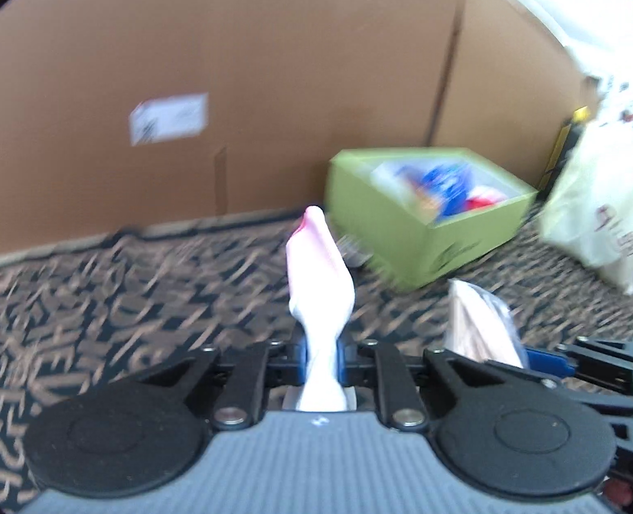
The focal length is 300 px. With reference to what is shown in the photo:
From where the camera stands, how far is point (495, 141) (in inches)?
20.99

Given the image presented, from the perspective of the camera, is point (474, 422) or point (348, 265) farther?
point (348, 265)

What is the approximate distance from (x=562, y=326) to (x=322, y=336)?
0.353m

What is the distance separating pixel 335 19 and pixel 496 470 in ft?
1.345

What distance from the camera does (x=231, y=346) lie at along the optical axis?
0.230 meters

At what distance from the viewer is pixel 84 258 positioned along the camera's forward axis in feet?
0.909

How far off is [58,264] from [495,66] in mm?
753

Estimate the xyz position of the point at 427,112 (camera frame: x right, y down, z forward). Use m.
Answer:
(0.182, -0.237, 0.433)

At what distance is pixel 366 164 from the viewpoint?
390 mm

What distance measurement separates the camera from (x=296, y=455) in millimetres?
50

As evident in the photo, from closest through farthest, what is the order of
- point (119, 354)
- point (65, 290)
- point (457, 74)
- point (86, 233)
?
point (119, 354) < point (65, 290) < point (86, 233) < point (457, 74)

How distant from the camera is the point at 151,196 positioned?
32.7 centimetres

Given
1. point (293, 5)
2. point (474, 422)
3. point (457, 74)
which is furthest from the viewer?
point (457, 74)

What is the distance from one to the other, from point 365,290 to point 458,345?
139 millimetres

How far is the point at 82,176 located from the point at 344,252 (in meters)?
0.321

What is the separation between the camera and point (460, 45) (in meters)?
0.363

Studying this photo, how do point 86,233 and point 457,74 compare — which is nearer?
point 86,233

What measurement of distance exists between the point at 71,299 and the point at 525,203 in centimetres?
60.7

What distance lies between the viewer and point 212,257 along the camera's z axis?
31.7 cm

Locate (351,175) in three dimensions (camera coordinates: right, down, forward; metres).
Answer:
(0.041, -0.095, 0.345)

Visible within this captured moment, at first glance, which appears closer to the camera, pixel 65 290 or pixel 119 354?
pixel 119 354

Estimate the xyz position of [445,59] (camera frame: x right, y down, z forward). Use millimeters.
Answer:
(207, -317, 378)

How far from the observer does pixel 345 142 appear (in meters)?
0.407
